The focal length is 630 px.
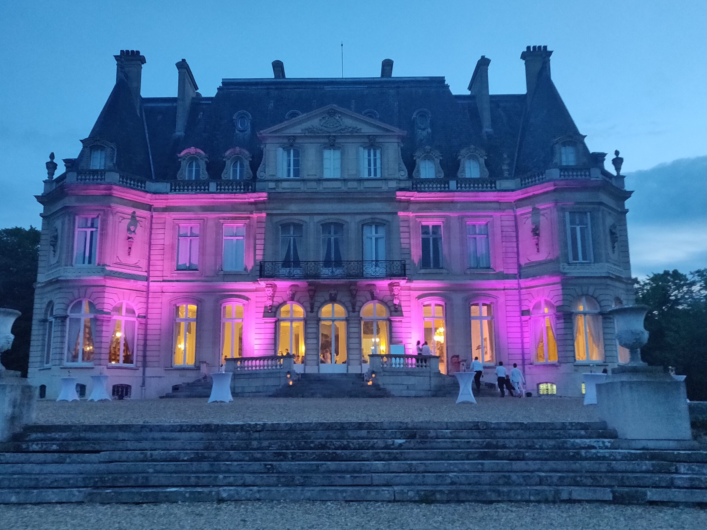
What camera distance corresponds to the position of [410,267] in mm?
25038

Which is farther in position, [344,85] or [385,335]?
[344,85]

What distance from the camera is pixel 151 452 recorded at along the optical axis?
830cm

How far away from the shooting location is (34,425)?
920 cm

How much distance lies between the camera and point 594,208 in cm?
2386

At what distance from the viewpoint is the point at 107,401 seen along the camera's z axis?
18313mm

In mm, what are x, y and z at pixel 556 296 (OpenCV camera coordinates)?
(7506, 1168, 23244)

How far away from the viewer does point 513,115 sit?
1140 inches

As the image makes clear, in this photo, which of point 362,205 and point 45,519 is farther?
point 362,205

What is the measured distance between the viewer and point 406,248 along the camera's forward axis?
2518 cm

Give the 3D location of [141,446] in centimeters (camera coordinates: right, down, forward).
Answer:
(-295, 253, 866)

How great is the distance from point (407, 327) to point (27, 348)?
55.3 feet

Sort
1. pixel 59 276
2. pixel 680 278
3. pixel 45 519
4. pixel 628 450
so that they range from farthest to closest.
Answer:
pixel 680 278 > pixel 59 276 > pixel 628 450 > pixel 45 519

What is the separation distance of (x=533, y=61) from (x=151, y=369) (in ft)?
69.7

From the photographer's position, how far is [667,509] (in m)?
7.26

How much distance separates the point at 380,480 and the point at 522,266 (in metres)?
18.4

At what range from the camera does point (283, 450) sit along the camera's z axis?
853 cm

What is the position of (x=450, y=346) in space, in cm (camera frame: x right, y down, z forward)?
(380, 318, 2455)

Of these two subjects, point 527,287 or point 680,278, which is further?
point 680,278

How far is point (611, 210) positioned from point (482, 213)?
4.96 m

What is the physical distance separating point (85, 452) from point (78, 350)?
50.7ft

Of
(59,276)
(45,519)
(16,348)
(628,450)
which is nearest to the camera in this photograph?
(45,519)

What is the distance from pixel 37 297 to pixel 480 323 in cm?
1740
